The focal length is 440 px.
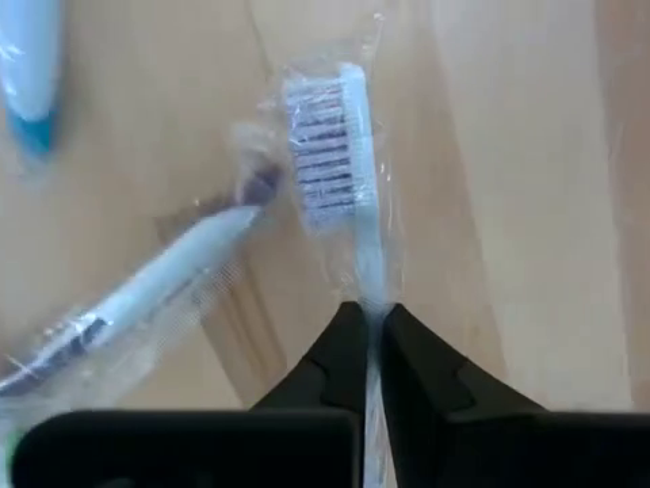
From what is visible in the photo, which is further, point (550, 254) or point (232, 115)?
point (550, 254)

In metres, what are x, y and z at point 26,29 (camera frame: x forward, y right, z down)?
(0.095, -0.064, -0.046)

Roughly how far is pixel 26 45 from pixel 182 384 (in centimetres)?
9.7

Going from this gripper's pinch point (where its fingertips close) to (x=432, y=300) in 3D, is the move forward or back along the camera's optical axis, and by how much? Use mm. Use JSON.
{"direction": "forward", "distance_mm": 27}

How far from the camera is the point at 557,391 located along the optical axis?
0.152 metres

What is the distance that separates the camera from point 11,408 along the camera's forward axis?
130 millimetres

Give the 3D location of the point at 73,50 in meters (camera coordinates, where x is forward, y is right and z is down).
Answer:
(0.105, -0.060, -0.046)

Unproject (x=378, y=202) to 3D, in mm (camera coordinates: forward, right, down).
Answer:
(123, 15, -12)

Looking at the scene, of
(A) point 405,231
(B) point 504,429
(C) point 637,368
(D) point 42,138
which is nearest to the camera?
(B) point 504,429

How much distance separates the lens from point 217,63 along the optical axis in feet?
0.357

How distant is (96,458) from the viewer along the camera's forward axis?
1.44 inches

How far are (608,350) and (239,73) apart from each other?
148 mm

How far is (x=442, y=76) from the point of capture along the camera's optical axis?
4.56 inches

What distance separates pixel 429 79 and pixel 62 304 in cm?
11.8

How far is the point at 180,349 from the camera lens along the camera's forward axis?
0.430ft

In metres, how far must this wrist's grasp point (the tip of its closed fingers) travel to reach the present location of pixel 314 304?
0.027

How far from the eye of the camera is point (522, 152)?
124mm

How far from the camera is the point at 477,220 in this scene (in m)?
0.129

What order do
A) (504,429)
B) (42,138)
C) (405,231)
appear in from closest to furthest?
(504,429), (42,138), (405,231)

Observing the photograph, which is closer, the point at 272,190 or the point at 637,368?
the point at 272,190

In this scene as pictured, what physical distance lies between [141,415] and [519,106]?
0.121 m

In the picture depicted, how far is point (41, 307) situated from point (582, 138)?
0.160 metres

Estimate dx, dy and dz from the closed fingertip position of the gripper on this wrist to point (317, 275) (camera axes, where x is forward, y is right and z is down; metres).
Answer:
(0.020, -0.014, -0.009)

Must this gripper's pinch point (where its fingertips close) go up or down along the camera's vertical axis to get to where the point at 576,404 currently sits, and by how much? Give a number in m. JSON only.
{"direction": "down", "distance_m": 0.039}

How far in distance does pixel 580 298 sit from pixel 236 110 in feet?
0.399

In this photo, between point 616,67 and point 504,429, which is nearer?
point 504,429

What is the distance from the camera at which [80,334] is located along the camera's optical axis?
0.126 metres
